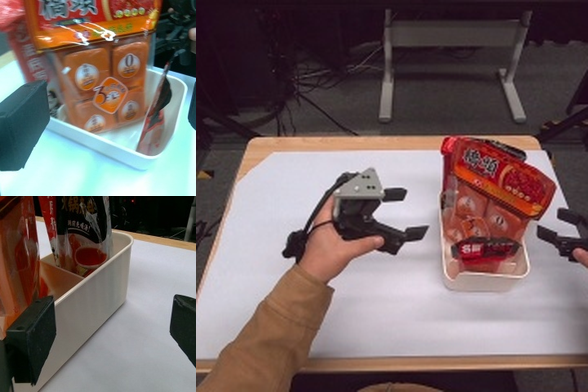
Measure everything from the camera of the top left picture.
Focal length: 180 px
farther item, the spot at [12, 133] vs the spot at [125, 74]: The spot at [125, 74]
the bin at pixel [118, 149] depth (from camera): 0.238 m
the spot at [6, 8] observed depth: 0.196 m
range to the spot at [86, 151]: 0.288 m
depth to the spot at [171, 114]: 0.290 m
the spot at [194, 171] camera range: 0.268 m
